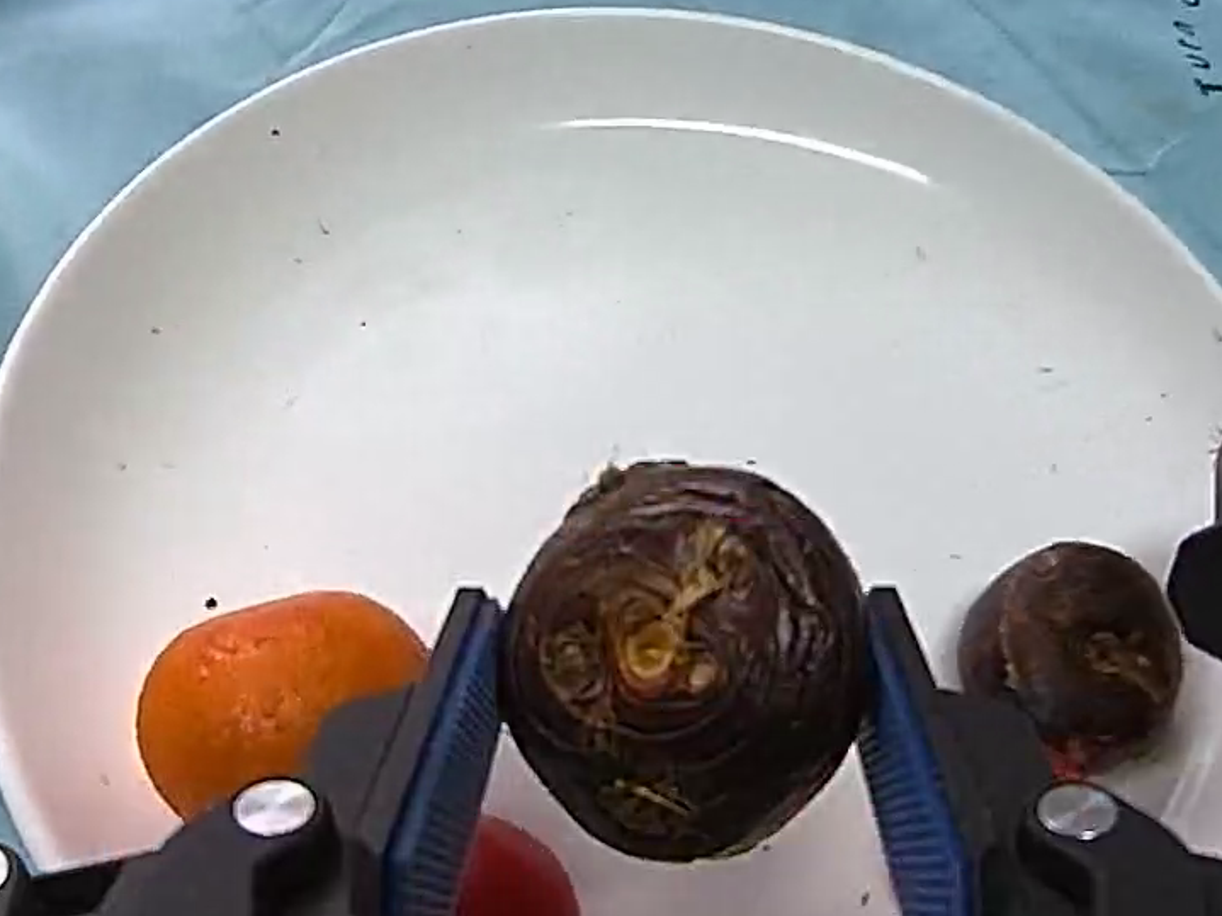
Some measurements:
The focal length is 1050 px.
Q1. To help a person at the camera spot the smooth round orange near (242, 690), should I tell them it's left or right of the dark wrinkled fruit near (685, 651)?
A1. left

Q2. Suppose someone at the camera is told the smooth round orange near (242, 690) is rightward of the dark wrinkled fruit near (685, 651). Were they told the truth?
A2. no

